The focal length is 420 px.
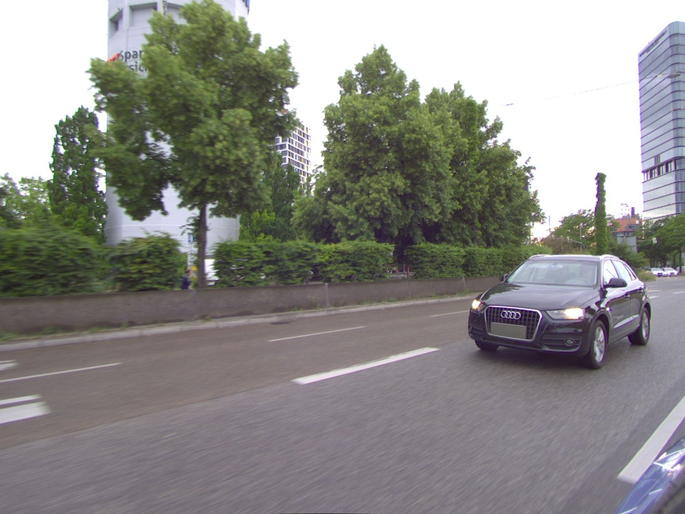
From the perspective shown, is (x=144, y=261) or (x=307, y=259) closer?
(x=144, y=261)

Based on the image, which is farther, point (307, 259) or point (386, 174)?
point (386, 174)

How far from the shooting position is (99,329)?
31.9 feet

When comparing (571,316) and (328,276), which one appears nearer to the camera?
(571,316)

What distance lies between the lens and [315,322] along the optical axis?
11621 mm

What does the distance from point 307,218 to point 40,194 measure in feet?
207

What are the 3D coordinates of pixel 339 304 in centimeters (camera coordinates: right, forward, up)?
(-11, 1557, -166)

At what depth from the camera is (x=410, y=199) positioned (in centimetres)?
2158

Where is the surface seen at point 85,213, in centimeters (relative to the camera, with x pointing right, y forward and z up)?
(-2408, 3891, 397)

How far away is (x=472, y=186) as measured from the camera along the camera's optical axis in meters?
26.2

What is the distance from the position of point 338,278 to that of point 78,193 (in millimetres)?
34154

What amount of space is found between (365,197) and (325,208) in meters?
4.10

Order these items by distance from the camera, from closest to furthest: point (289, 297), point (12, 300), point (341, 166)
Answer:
point (12, 300), point (289, 297), point (341, 166)

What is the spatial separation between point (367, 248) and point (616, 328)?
11.7 meters

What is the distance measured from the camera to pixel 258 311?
13099mm

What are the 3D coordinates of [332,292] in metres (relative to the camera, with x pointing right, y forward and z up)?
(-0.35, 15.38, -1.23)

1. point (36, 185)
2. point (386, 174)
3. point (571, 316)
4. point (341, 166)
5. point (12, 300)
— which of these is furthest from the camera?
point (36, 185)

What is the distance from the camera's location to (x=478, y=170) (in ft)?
90.2

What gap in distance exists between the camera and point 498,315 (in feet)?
21.3

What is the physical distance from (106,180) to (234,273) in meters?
5.13

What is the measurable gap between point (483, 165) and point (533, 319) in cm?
2366

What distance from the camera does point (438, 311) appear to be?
46.3 ft

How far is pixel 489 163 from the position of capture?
2716 cm
